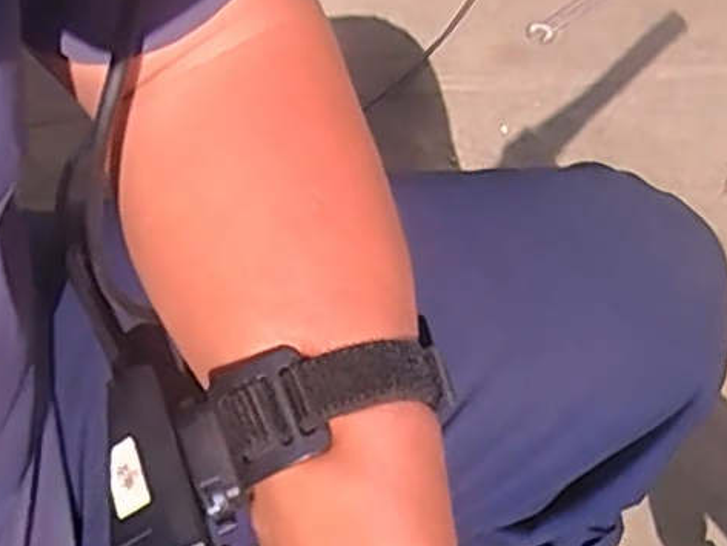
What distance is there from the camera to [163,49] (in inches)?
11.94

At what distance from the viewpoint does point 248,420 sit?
30.1 cm

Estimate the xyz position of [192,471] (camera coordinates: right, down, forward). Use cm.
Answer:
(-5.5, 6.5, 32.0)

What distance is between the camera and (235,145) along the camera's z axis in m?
0.316

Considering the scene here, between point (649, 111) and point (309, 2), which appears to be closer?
point (309, 2)

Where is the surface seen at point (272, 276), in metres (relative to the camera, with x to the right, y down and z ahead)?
(-0.028, 0.001, 0.305)

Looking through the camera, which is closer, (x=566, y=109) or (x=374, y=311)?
(x=374, y=311)

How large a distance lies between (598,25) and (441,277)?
0.771 m

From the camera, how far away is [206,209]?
0.315m

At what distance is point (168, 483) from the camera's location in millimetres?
317

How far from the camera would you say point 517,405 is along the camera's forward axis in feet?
1.138

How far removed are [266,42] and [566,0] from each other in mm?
816

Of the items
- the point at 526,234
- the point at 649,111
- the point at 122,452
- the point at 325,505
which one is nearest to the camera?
the point at 325,505

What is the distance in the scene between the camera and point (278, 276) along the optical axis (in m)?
0.305

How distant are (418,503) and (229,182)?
12.1cm

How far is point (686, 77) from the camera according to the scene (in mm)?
973

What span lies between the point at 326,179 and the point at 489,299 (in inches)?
3.12

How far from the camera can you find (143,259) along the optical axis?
0.329m

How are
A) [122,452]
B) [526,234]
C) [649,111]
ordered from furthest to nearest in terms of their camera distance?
[649,111]
[526,234]
[122,452]

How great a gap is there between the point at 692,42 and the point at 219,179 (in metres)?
0.854

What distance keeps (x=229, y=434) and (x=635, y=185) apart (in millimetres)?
200

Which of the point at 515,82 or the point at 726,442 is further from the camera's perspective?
the point at 515,82

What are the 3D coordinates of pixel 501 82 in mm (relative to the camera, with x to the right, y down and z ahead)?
(153, -210, 997)
